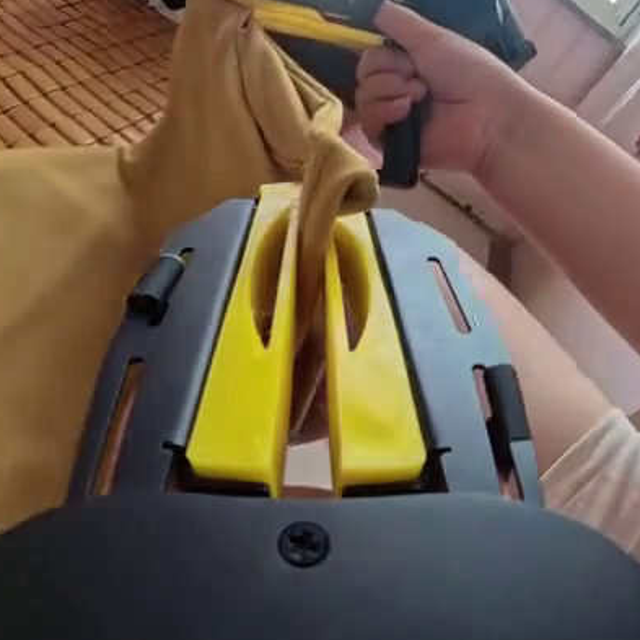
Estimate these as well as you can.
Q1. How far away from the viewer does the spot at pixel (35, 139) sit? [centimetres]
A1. The depth is 36.5 centimetres.

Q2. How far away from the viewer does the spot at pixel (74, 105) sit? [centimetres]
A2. Somewhere near 41.1 centimetres.

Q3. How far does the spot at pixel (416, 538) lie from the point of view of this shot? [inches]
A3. The spot at pixel (416, 538) sits about 2.2 inches away.

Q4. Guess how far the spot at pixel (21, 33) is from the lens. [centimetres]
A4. Roughly 41.8 centimetres from the viewpoint.

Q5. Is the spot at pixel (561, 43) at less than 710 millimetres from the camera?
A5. No.

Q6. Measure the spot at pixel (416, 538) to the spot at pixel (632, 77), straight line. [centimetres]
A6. roughly 168.3 centimetres

